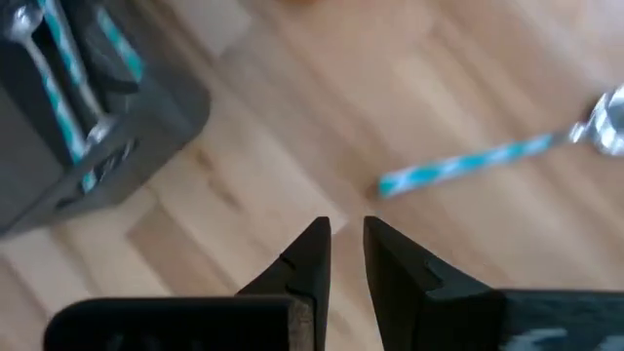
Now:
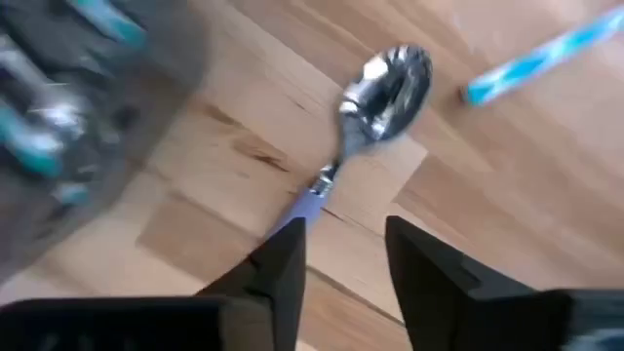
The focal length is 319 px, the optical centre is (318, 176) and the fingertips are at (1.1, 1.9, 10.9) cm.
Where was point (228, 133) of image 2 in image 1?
[207, 173]
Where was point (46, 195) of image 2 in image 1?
[74, 179]
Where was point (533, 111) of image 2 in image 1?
[435, 210]
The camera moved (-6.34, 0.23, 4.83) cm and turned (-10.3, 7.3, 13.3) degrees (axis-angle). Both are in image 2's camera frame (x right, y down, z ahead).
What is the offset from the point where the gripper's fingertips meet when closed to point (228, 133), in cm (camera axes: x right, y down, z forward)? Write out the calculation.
In image 1: (207, 173)
Lens distortion: small
Without the rotation = (207, 173) rotated by (10.3, -7.3, -13.3) degrees = (153, 146)
Parallax in x = 153 - 228 = -75 px
Pixels from centre = 153 - 318 = -165 px
Depth = (focal length * move right - pixels from centre * move ahead) / parallax = (319 * (-6.34) - (-165) * 4.83) / (-75) = (-2022.46 - (-796.95)) / (-75) = -1225.51 / (-75) = 16.3 cm
Right of the camera = (x - centre x) * depth / focal length = (228 - 318) * 16.3 / 319 = -4.6 cm
Down from the camera = (y - centre y) * depth / focal length = (133 - 176) * 16.3 / 319 = -2.2 cm
Offset = (right, down, depth) - fingertips = (-4.6, -2.2, 16.3) - (1.1, 1.9, 10.9) = (-5.7, -4.1, 5.4) cm
Between the fingers? no
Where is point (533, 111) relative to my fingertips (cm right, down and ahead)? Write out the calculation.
In image 1: (435, 210)
Lens distortion: small
Without the rotation = (435, 210) rotated by (10.3, -7.3, -13.3) degrees = (389, 130)
Parallax in x = 389 - 533 = -144 px
Pixels from centre = 389 - 318 = 71 px
Depth = (focal length * move right - pixels from centre * move ahead) / parallax = (319 * (-6.34) - 71 * 4.83) / (-144) = (-2022.46 - 342.93) / (-144) = -2365.39 / (-144) = 16.4 cm
Right of the camera: about 11.2 cm
Down from the camera: about -3.4 cm
Offset = (right, down, depth) - fingertips = (11.2, -3.4, 16.4) - (1.1, 1.9, 10.9) = (10.1, -5.3, 5.5) cm
Between the fingers? no
